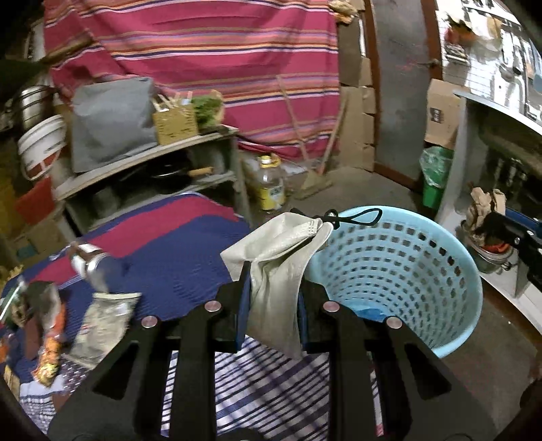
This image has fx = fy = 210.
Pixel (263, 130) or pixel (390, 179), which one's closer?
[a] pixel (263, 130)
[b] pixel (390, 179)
[a]
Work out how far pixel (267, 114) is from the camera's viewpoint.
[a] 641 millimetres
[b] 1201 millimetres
[b]
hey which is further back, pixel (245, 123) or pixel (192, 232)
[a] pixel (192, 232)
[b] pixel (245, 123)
[b]
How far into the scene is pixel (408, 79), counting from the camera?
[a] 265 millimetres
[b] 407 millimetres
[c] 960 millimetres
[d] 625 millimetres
[c]
